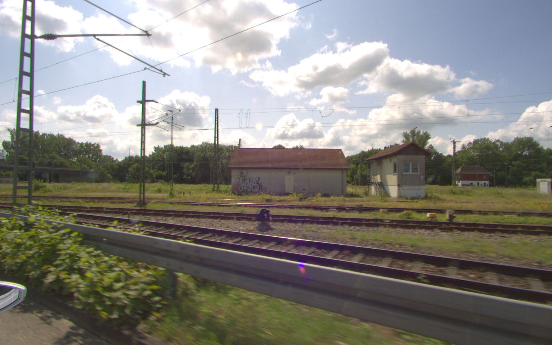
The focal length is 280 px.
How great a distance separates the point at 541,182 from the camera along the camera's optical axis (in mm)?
41951

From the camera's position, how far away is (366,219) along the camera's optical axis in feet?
42.0

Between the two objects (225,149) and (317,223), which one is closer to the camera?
(317,223)

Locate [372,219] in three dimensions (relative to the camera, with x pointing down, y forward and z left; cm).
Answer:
(199, 1413, -482)

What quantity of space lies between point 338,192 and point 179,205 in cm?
2256

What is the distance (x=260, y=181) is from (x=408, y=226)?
2719 cm

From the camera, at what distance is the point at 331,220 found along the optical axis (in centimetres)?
1333

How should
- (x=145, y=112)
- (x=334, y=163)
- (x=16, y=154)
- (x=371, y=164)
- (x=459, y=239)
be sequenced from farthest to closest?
(x=371, y=164) → (x=334, y=163) → (x=145, y=112) → (x=459, y=239) → (x=16, y=154)

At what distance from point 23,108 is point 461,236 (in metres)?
13.9

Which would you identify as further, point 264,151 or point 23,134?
point 264,151

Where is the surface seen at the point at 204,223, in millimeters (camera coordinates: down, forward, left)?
(1918, 12401, 3169)

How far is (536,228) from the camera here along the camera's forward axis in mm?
10996

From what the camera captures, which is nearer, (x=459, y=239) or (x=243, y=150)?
(x=459, y=239)

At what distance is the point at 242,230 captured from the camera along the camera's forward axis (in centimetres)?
1025

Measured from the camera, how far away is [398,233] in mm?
10141

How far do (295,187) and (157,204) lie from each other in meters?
20.3

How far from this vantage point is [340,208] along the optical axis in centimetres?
2021

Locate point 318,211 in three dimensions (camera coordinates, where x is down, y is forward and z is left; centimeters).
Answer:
(211, 1859, -281)

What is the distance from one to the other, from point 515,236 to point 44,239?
505 inches

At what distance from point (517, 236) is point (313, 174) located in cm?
2781

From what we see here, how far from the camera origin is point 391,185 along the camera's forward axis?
33600 mm

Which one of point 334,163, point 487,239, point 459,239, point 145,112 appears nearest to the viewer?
point 459,239

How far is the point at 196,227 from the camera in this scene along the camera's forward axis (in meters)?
10.0
